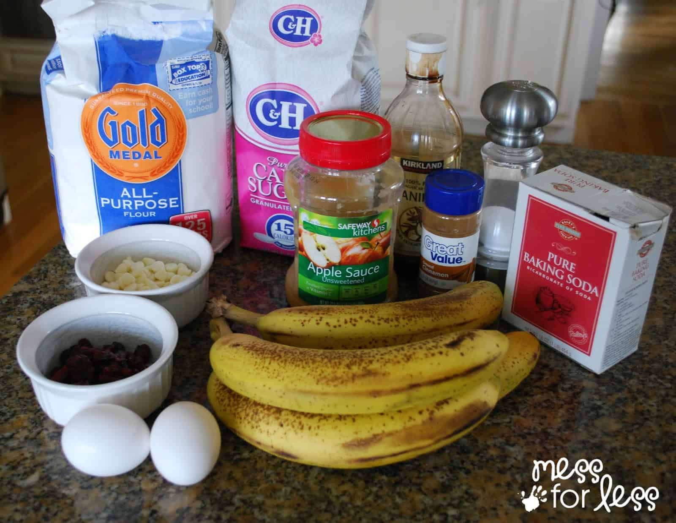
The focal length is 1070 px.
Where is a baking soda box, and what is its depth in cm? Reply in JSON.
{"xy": [583, 264], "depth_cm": 70.0}
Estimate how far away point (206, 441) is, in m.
0.64
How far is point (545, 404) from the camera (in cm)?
70.2
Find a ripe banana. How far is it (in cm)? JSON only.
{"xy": [358, 371], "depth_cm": 63.9}
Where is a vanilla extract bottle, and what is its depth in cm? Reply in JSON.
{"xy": [421, 140], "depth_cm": 79.8}
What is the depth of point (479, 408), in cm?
66.1
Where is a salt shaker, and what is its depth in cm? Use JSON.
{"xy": [508, 165], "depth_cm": 79.3}
